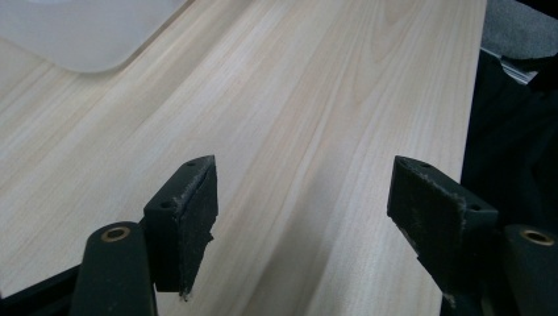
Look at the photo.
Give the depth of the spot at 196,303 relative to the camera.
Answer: 11.4 cm
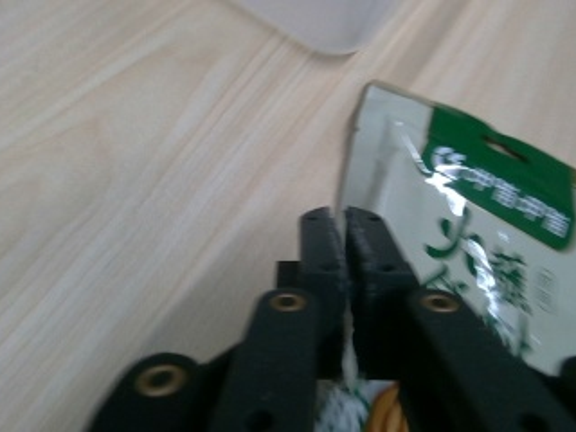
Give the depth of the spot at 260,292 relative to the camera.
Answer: 13.5 cm
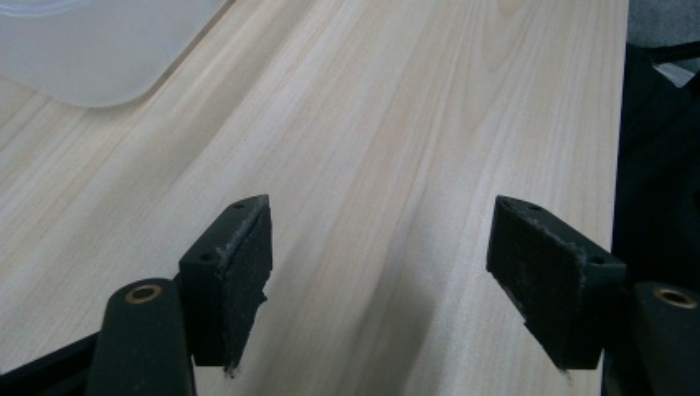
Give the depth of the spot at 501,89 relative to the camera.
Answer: 16.9 cm
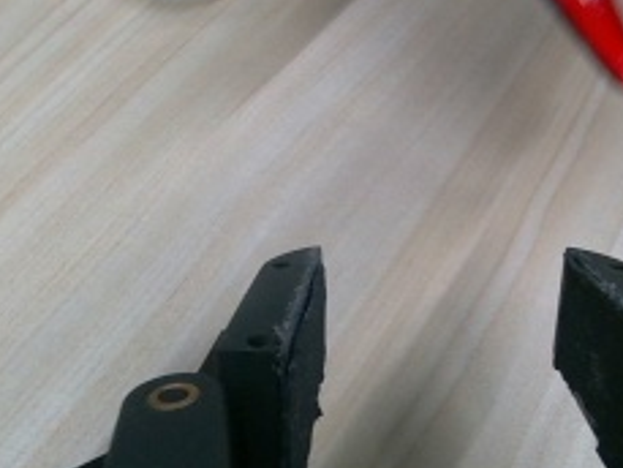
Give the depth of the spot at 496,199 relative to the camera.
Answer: 15.1 cm
